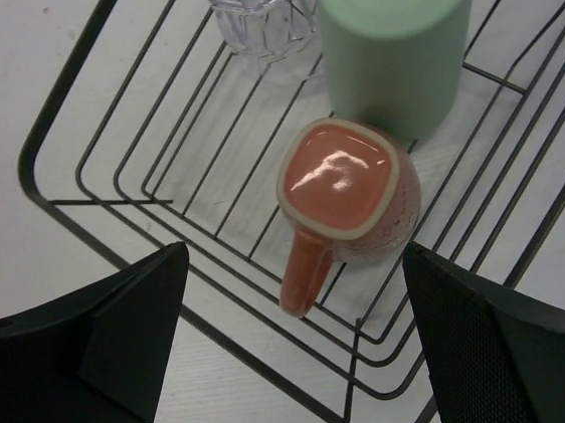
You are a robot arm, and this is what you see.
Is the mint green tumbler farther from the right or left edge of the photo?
left

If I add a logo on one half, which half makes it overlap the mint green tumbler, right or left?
right

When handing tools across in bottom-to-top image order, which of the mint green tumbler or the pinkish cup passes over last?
the mint green tumbler

